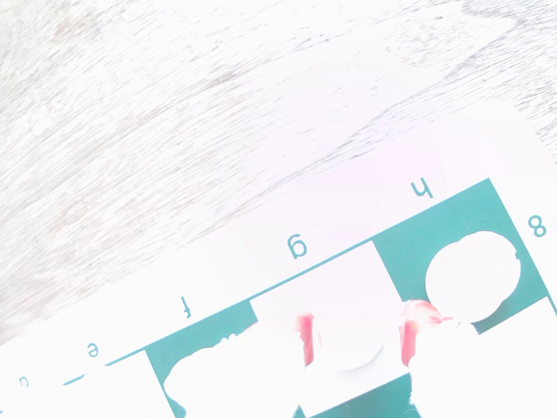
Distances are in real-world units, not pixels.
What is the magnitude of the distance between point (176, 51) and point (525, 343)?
0.145 m

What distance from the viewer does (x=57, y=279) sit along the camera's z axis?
17.0 cm

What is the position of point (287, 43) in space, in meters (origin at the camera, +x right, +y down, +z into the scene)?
(0.002, -0.053, 0.170)

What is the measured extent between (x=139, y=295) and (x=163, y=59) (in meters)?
0.080

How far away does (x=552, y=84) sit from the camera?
148 mm

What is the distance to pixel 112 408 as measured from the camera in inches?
6.11

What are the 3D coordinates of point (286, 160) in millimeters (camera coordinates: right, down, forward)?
(2, -14, 161)

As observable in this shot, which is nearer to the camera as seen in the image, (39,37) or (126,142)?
(126,142)

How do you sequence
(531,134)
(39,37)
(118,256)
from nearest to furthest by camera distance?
(531,134) → (118,256) → (39,37)

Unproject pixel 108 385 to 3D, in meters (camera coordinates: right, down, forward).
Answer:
(-0.056, 0.056, 0.157)

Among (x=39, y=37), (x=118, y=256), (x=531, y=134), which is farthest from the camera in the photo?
(x=39, y=37)

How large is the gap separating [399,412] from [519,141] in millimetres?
86

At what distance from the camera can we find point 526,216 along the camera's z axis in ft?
0.463

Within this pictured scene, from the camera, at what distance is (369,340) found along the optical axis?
0.143 meters

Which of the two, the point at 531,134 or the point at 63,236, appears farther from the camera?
the point at 63,236

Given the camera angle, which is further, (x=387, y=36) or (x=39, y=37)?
(x=39, y=37)

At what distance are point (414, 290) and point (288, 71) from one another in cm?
7.7

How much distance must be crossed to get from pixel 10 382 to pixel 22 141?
9.3 centimetres

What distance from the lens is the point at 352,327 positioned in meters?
0.145

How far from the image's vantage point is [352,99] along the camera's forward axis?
0.527ft

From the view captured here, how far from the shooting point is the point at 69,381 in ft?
0.528

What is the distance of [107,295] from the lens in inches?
6.45

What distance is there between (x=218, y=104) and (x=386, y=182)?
0.059 m
